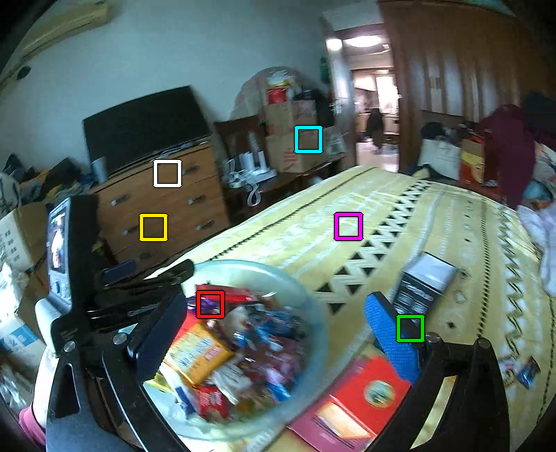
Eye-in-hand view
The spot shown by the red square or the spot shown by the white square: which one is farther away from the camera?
spot shown by the white square
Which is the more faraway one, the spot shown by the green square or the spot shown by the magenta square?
spot shown by the magenta square
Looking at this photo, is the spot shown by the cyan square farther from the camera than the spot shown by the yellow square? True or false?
true
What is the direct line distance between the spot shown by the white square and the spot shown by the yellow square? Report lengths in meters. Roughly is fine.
0.31
